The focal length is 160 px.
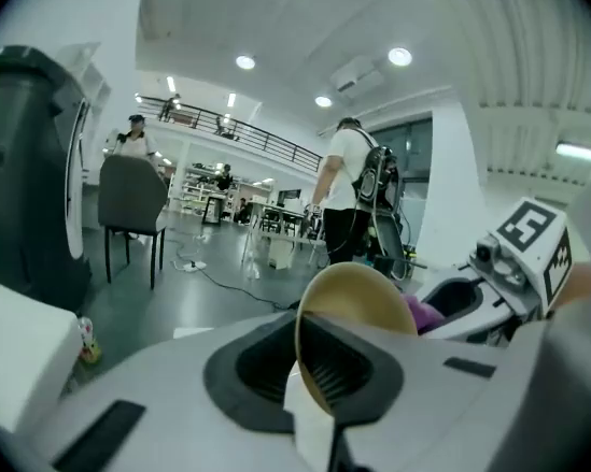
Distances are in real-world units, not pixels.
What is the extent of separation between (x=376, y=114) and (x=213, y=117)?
16.388 ft

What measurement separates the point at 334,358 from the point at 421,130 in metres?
5.634

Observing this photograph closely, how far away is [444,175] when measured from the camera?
2.680m

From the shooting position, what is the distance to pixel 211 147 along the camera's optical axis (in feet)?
13.243

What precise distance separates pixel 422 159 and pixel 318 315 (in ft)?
16.808

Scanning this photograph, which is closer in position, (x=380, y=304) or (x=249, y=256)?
(x=380, y=304)

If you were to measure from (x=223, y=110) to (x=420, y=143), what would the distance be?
605.1 cm

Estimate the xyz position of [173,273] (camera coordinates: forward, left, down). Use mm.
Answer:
(1083, 948, 297)

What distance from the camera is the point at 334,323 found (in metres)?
0.088

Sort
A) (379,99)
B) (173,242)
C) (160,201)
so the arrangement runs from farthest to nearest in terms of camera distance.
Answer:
(379,99)
(173,242)
(160,201)

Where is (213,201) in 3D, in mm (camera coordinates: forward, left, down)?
(3578, 1943, -816)

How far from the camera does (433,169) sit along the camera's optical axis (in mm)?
2884

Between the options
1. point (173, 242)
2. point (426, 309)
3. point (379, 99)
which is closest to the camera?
point (426, 309)

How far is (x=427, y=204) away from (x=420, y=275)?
157.0 cm

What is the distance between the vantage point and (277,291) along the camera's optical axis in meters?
1.334

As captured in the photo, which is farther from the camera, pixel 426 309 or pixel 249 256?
pixel 249 256

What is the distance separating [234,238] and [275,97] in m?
4.822

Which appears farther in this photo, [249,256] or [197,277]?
[249,256]

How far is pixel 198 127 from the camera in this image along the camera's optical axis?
3896mm

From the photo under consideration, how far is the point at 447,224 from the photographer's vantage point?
8.526ft

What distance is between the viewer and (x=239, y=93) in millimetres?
4030

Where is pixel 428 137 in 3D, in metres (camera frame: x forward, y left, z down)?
(3.195, -3.581, -2.654)

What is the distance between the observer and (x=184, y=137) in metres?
3.531
